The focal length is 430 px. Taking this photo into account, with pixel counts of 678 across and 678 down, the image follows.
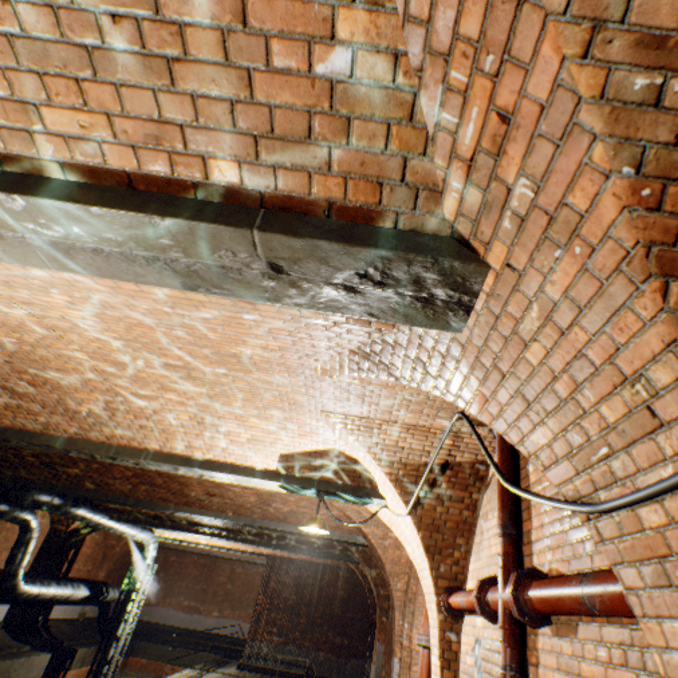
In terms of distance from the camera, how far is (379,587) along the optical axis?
46.0ft

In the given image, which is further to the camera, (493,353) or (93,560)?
(93,560)

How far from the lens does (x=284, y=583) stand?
61.4ft

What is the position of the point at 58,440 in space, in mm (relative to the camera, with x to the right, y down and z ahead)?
(-4038, 1453, 6653)

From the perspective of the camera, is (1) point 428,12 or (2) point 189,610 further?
(2) point 189,610

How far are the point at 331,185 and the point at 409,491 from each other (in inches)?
176

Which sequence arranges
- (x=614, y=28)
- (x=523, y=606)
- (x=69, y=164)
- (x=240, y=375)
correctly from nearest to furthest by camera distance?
(x=614, y=28) < (x=69, y=164) < (x=523, y=606) < (x=240, y=375)

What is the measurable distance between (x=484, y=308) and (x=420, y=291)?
323 mm

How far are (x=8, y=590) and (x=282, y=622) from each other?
9.43 meters

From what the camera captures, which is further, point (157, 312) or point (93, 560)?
point (93, 560)

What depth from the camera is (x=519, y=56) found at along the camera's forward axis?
4.00ft

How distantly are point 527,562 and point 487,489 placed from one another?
146cm

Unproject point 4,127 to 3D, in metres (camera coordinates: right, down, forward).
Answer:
(-1.46, -0.93, 1.99)

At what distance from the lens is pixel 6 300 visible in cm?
387

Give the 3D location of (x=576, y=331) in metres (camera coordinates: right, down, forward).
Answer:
(0.93, -0.03, 1.60)

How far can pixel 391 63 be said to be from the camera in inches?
58.5

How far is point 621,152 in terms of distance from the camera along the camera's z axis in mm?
1173

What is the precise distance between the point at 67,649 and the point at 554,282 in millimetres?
24198

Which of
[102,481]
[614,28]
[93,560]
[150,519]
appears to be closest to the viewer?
[614,28]

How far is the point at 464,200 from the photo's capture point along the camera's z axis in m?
1.72

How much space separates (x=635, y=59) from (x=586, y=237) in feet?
1.68

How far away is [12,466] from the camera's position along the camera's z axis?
35.8 ft

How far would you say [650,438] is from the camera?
1.44 m
